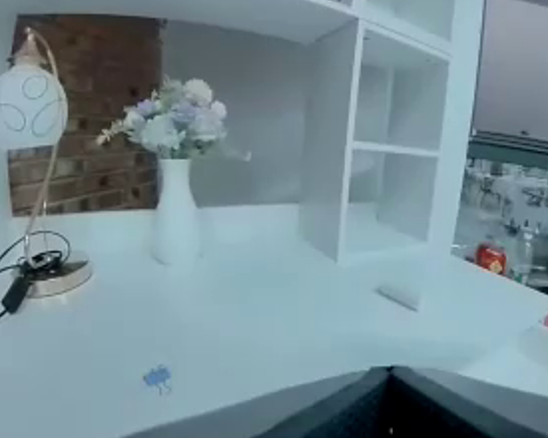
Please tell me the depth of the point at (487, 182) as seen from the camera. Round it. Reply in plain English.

The camera sees the point at (487, 182) at a depth of 109cm.

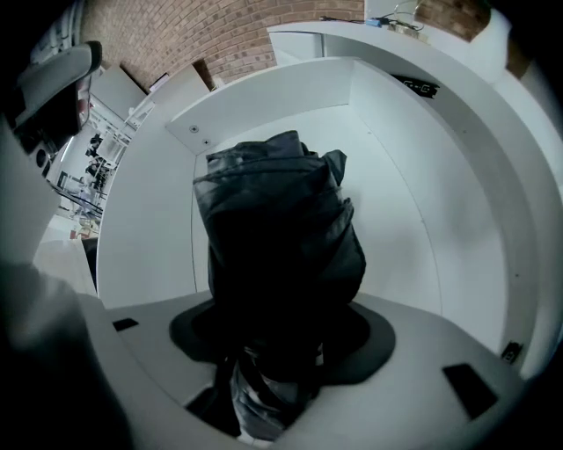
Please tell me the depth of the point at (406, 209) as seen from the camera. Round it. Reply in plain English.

The camera sees the point at (406, 209) at a depth of 11cm.

